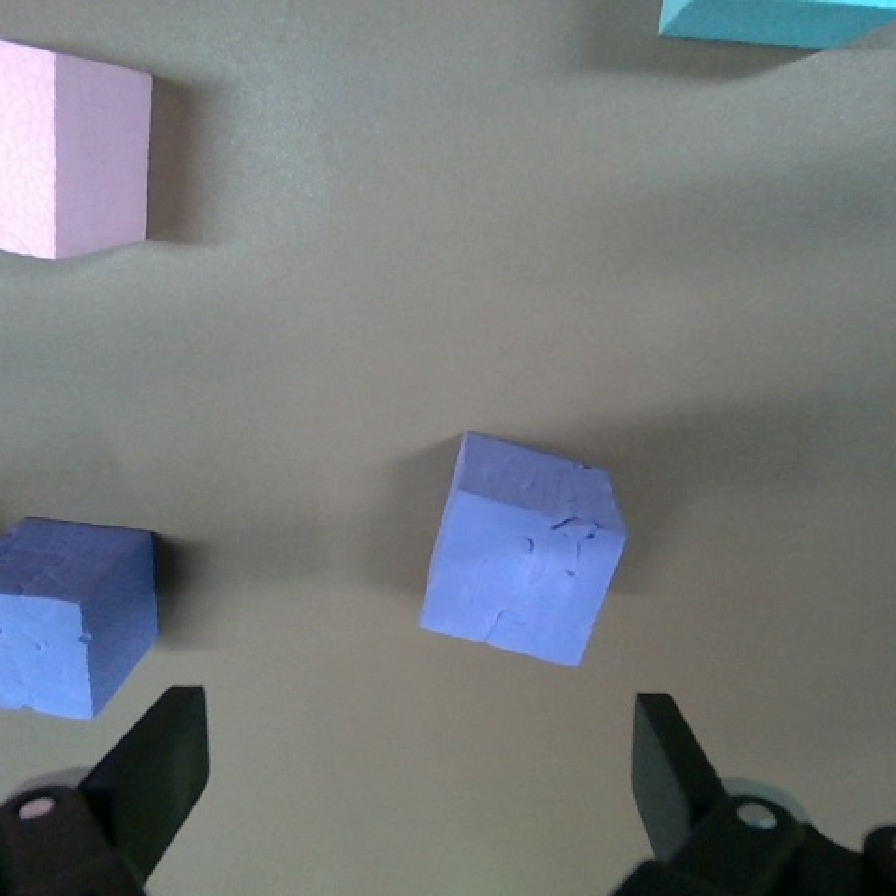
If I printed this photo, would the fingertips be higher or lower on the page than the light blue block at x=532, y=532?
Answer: lower
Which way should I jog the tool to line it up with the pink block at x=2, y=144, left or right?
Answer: left
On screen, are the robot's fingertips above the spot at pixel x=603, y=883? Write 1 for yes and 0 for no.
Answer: 1
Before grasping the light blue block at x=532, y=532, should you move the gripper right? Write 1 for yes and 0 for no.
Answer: 1
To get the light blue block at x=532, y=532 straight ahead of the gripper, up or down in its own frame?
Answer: up
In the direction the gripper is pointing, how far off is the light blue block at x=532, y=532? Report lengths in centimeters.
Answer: 9.0
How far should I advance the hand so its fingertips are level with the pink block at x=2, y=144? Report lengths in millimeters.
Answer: 62
